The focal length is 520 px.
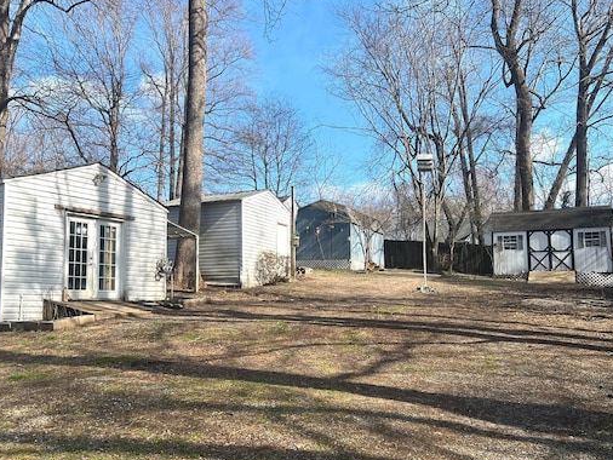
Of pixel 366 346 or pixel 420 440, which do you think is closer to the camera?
pixel 420 440

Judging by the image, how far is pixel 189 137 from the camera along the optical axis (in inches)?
578

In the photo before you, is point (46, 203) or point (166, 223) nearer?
point (46, 203)

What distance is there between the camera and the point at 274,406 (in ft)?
14.7

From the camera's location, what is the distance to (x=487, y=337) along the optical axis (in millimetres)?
7849

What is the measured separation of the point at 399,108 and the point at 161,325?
1776 centimetres

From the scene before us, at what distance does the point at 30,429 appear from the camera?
155 inches

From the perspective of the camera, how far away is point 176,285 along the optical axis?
47.3 ft

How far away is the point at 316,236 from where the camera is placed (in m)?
29.1

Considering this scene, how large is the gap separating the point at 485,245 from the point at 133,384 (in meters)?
24.7

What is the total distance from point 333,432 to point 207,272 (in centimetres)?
1324

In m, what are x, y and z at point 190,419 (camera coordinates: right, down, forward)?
(-0.93, 1.52, 4.11)

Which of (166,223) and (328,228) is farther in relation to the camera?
(328,228)

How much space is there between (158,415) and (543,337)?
6.06 meters

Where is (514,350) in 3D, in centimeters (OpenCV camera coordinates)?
(278, 162, 697)

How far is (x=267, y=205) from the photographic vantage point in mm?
18113

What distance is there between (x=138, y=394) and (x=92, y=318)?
5409 millimetres

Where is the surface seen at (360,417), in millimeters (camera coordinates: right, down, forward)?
(444, 1546, 4257)

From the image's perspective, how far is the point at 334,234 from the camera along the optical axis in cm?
2875

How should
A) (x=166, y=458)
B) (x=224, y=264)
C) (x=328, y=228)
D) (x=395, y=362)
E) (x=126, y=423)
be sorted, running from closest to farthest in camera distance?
(x=166, y=458) → (x=126, y=423) → (x=395, y=362) → (x=224, y=264) → (x=328, y=228)

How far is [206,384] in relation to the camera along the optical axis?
522 cm

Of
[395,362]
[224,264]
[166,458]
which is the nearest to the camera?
[166,458]

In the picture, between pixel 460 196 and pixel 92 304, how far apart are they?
3048cm
